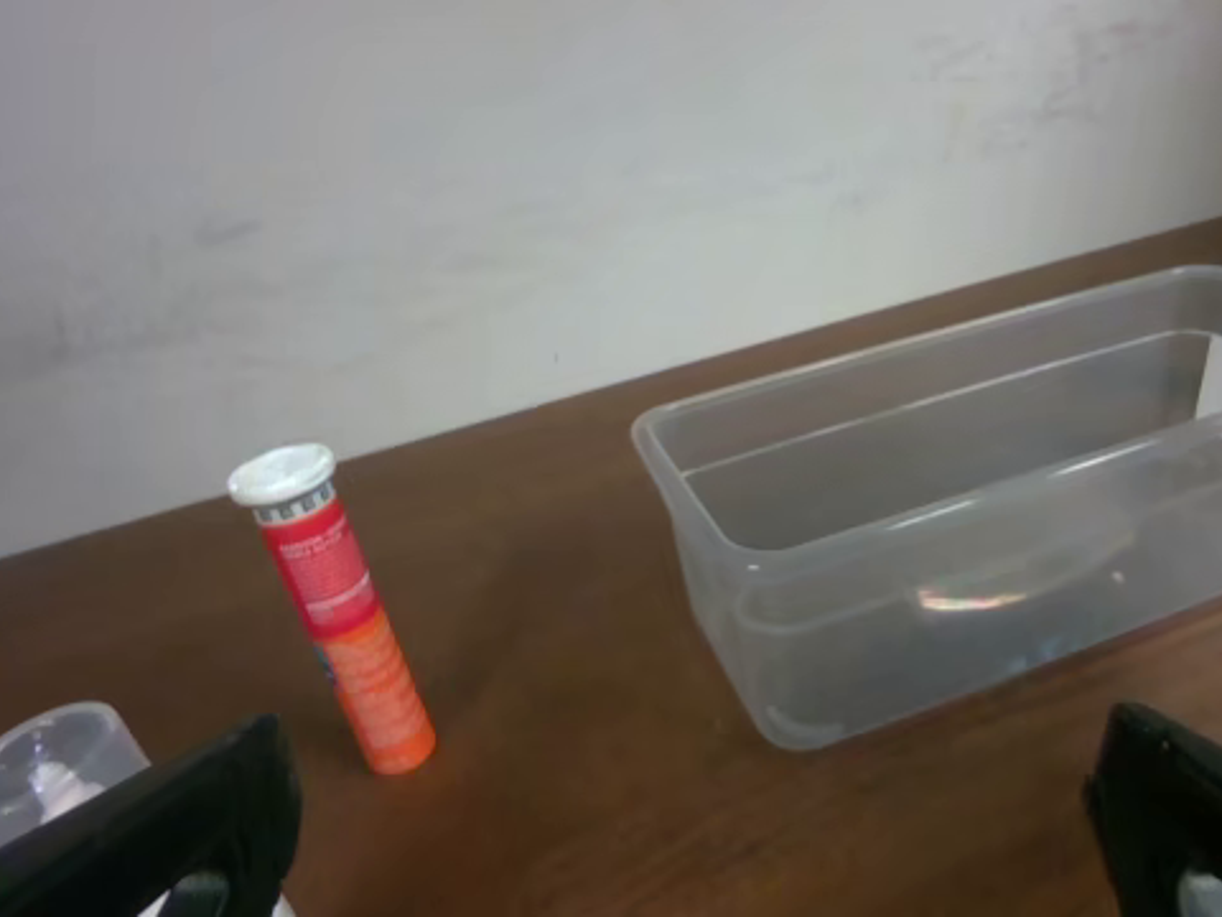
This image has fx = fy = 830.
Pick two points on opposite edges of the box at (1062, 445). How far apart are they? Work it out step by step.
Real size ≈ 15.6 cm
Opposite edges: (1017, 311), (1126, 629)
Size in the image = √((1126 - 1017)² + (629 - 311)²) = 336 px
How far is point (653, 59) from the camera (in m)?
0.587
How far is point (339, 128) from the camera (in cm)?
53.3
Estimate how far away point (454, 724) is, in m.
0.355
